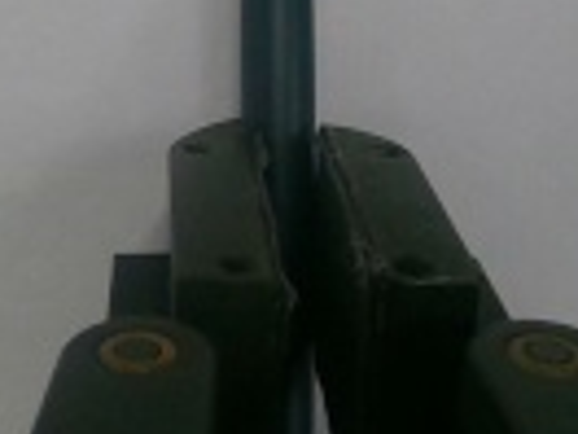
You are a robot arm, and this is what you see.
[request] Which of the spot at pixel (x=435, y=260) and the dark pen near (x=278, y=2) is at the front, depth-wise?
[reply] The spot at pixel (x=435, y=260).
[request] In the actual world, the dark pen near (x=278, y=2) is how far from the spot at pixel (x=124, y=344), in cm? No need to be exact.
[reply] 4 centimetres.
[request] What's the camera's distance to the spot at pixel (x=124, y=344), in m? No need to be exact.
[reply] 0.07 metres.
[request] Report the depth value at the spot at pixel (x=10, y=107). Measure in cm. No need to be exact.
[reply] 11 centimetres.
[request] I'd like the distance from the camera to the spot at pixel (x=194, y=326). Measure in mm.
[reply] 76 millimetres.
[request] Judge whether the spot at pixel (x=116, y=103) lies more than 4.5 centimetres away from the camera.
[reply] Yes.
